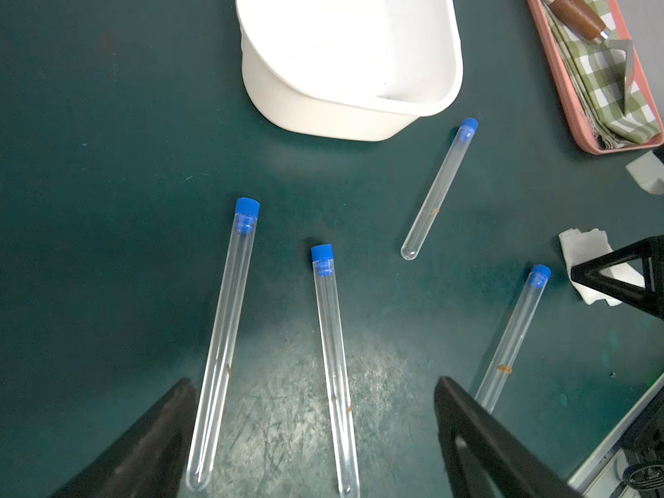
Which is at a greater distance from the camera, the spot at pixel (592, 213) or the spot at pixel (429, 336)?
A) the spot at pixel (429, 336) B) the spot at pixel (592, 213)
B) the spot at pixel (592, 213)
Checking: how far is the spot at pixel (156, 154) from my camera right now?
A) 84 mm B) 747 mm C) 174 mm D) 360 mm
C) 174 mm
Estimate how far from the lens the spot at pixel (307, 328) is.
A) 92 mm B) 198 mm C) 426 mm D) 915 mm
B) 198 mm
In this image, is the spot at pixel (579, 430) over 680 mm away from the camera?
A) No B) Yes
A) No
